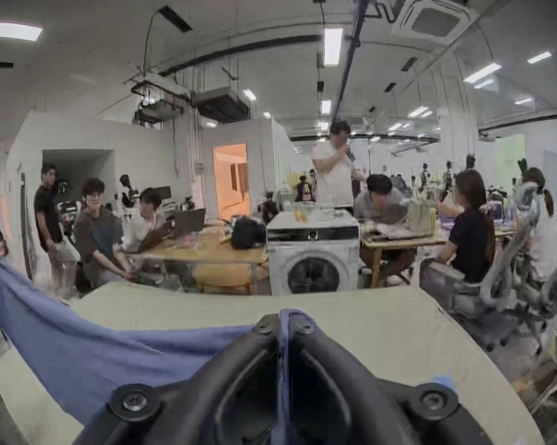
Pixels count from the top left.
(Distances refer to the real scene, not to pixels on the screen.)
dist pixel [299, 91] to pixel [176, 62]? That's roughly 4.96 m.
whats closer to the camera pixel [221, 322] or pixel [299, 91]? Pixel [221, 322], it seems.
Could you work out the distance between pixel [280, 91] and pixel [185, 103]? roughly 3.77 m
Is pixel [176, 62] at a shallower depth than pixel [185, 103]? Yes
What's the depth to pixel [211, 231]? Maybe 1.69 m.
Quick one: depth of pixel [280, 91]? It's 7.19 m away.
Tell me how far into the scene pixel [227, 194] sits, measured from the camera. About 6.47 m.
